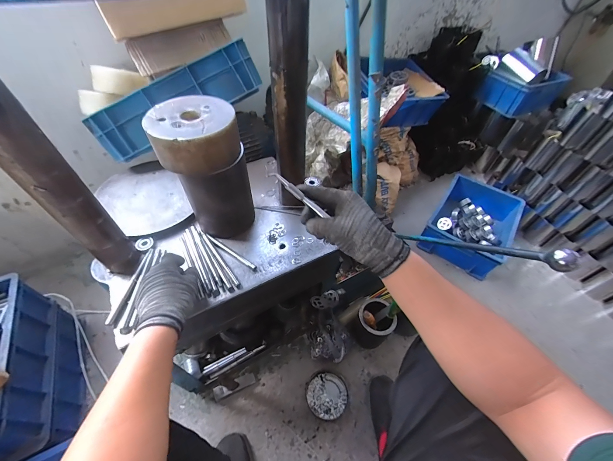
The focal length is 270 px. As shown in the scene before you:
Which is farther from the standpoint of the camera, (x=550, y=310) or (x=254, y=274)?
(x=550, y=310)

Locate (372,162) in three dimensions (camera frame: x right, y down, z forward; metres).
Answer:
(0.152, -0.156, 0.622)

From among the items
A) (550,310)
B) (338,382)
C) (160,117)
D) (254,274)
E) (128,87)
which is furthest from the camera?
(550,310)

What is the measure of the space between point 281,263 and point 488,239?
91.4 centimetres

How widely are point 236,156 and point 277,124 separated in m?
0.11

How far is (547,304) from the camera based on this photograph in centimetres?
100.2

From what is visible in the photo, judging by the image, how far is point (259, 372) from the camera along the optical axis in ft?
2.71

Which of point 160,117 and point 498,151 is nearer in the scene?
point 160,117

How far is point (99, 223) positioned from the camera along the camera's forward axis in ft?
1.53

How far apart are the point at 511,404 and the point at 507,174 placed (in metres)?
1.31

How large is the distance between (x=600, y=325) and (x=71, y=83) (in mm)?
1893

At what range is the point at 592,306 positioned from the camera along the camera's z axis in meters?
1.02

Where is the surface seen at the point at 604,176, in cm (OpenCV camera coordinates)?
(104.2, -18.8, 93.8)

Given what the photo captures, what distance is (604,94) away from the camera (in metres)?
1.26

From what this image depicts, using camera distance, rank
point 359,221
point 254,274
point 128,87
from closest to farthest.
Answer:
point 359,221 < point 254,274 < point 128,87

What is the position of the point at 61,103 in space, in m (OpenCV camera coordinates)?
(-0.729, -0.377, 0.796)

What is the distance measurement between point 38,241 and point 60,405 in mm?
649

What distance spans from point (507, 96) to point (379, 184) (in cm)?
77.9

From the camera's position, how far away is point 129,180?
0.68 m

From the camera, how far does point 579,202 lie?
964mm

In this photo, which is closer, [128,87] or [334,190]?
[334,190]

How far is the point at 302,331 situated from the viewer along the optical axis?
0.88 meters

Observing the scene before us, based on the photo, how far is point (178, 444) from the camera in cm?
35.8
